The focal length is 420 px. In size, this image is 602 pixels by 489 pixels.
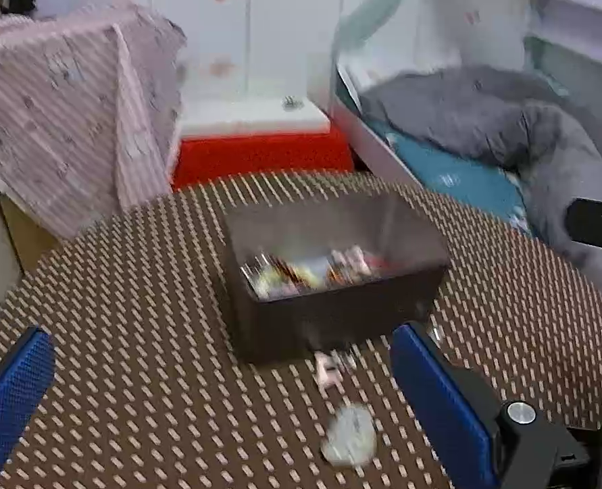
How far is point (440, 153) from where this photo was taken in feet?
4.05

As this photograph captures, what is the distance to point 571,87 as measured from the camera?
165.5 centimetres

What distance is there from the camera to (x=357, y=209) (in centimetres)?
32.7

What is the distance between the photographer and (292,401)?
9.66 inches

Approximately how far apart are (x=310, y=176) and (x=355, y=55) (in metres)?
1.37

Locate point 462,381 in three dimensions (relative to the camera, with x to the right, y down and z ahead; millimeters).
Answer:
(37, 31, 86)

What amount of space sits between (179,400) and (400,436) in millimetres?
135

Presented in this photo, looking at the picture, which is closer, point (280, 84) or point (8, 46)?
point (8, 46)

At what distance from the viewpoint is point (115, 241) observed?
35.1 cm

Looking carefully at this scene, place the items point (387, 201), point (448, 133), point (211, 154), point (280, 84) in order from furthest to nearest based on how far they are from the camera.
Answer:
point (280, 84) > point (211, 154) > point (448, 133) > point (387, 201)

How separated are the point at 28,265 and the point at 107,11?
2.718 ft

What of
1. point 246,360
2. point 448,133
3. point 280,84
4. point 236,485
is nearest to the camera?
point 236,485

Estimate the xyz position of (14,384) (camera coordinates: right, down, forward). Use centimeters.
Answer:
(-6.4, 3.4, 7.6)

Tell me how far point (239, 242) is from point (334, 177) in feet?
0.67

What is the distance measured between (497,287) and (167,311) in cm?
27.9

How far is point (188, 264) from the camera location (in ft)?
1.11

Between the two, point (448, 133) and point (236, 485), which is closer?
point (236, 485)

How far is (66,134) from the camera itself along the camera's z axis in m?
0.87

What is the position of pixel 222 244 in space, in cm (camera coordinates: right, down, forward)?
(-6.9, 0.0, 36.4)

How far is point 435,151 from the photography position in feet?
4.09

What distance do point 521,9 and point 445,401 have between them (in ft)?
7.55

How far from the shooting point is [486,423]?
7.2 centimetres

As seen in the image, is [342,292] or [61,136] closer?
[342,292]
